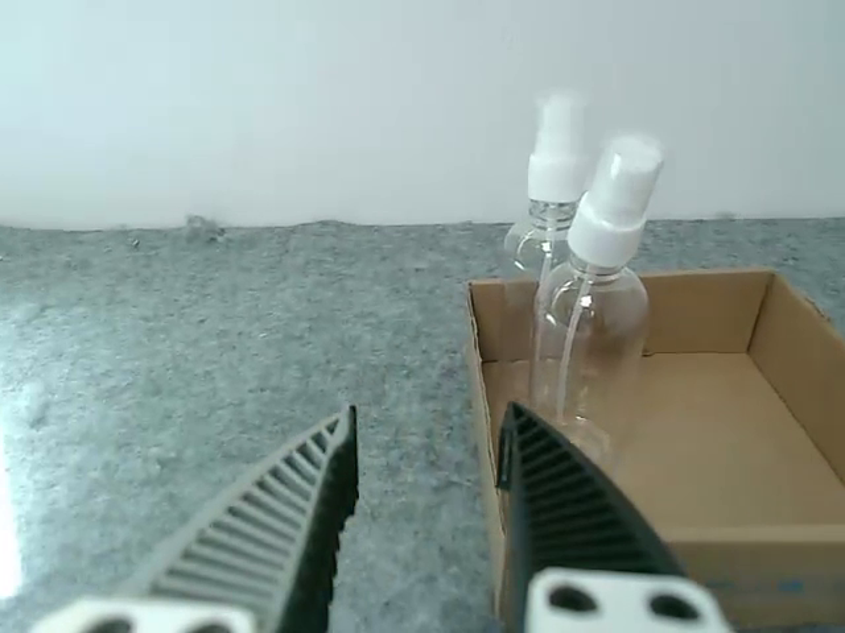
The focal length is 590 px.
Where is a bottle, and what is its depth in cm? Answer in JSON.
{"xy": [590, 303], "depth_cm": 21.6}
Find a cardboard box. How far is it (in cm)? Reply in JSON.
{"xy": [732, 467], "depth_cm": 26.6}
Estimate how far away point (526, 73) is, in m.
0.412
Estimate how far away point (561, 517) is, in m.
0.087
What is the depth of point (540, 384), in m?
0.255
